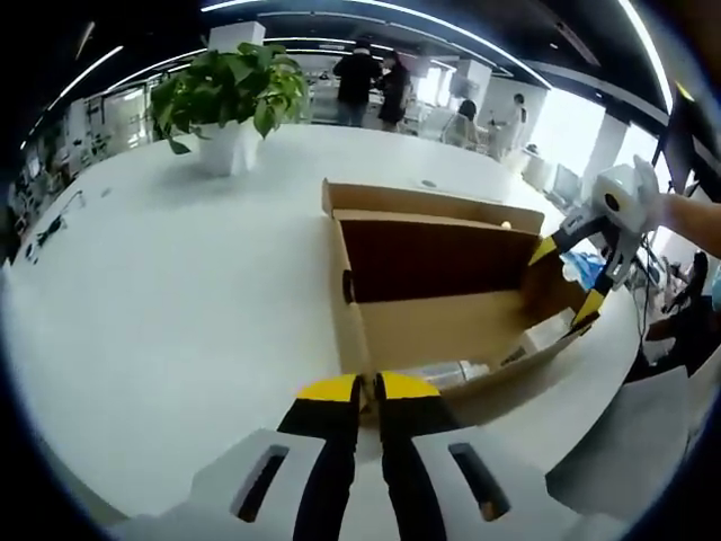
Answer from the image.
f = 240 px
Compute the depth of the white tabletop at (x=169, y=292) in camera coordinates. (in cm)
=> 20.9
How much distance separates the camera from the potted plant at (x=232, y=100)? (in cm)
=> 29.5
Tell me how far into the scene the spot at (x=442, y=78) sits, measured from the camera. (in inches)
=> 150.8
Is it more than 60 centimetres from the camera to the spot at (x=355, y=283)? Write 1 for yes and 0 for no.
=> 0
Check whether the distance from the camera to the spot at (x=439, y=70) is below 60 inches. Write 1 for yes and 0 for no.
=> 0
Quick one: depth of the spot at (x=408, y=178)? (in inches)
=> 21.8
